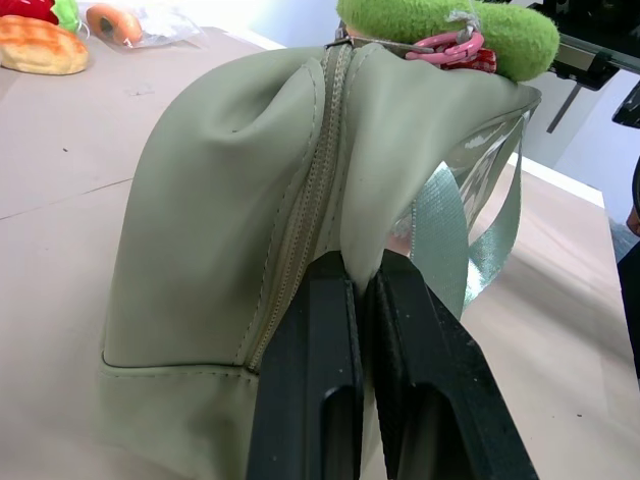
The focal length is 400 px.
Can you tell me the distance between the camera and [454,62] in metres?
0.122

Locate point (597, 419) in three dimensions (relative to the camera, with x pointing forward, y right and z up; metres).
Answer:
(0.247, 0.172, -0.111)

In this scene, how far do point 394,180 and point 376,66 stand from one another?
0.110ft

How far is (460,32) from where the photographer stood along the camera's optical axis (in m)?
0.122

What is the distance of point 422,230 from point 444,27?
6.6 cm

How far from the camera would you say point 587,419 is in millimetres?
245

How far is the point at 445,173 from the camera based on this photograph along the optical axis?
0.356 ft

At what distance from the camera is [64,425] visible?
6.17 inches

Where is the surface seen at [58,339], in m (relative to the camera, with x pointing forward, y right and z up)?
(0.186, -0.122, -0.047)

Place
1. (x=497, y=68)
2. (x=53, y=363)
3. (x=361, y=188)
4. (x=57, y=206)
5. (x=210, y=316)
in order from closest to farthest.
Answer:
(x=361, y=188)
(x=210, y=316)
(x=497, y=68)
(x=53, y=363)
(x=57, y=206)

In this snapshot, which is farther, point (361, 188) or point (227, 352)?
point (227, 352)

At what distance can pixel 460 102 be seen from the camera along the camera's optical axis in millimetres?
108

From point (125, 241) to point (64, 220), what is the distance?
183 millimetres

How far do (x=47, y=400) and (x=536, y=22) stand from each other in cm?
22.6

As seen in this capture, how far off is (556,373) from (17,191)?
0.375 metres

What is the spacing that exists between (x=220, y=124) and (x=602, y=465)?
26.6 centimetres

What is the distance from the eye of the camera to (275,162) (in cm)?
9.3

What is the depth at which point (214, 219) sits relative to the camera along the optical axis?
9.7 cm

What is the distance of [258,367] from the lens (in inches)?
4.27

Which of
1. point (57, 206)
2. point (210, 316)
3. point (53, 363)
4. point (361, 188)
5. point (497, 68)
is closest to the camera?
point (361, 188)

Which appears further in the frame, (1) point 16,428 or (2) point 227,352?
(1) point 16,428

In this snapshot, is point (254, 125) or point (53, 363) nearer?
point (254, 125)

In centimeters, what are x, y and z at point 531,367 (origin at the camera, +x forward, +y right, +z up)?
(26.8, 14.2, -8.5)
